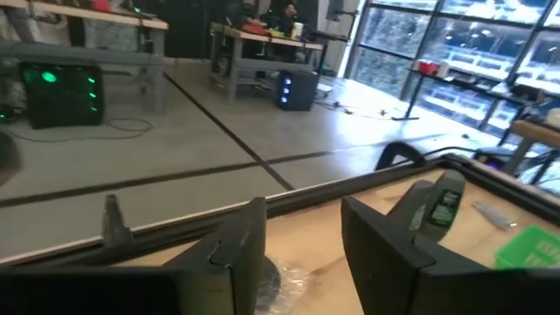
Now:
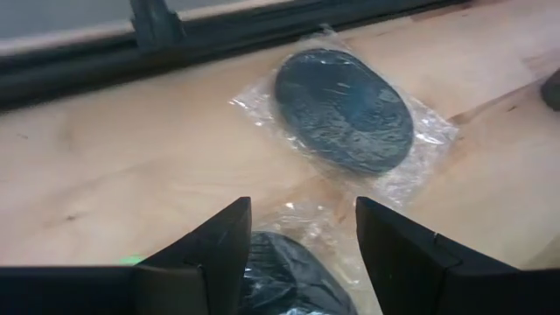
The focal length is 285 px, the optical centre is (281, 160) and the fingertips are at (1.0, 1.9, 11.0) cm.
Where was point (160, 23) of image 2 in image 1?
[118, 233]
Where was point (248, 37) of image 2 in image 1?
[173, 236]
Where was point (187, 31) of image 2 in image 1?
[134, 236]
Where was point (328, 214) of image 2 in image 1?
out of view
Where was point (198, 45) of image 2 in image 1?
[139, 243]
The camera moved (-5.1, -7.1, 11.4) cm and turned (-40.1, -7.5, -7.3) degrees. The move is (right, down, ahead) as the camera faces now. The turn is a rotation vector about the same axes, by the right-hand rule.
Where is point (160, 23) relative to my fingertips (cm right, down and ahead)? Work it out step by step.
In image 1: (118, 233)
Lens distortion: small, but the parallax is too slight for a reliable depth
Estimated depth ≈ 15.2 cm
Right of the camera ≈ -6.6 cm
Down from the camera ≈ -7.4 cm
Offset = (right, down, depth) - fingertips = (-6.6, -7.4, 15.2) - (1.0, 1.9, 11.0) = (-7.6, -9.3, 4.2) cm
If I closed now, would that point be between the fingertips? no
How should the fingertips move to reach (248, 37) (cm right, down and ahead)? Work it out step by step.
In image 1: (173, 236)
Lens distortion: small
Without the rotation = (173, 236) rotated by (40.1, 7.5, 7.3) degrees = (213, 14)
Disparity in x = 213 - 248 = -35 px
Pixels from centre = 213 - 281 = -68 px
Depth = (focal length × move right - pixels from centre × move ahead) / disparity = (285 × (-5.1) - (-68) × 11.4) / (-35) = (-1453.5 - (-775.2)) / (-35) = -678.3 / (-35) = 19.4 cm
Right of the camera = (x - centre x) × depth / focal length = (248 - 281) × 19.4 / 285 = -2.2 cm
Down from the camera = (y - centre y) × depth / focal length = (37 - 160) × 19.4 / 285 = -8.4 cm
Offset = (right, down, depth) - fingertips = (-2.2, -8.4, 19.4) - (1.0, 1.9, 11.0) = (-3.2, -10.3, 8.4) cm
If I closed now, would that point be between the fingertips? no
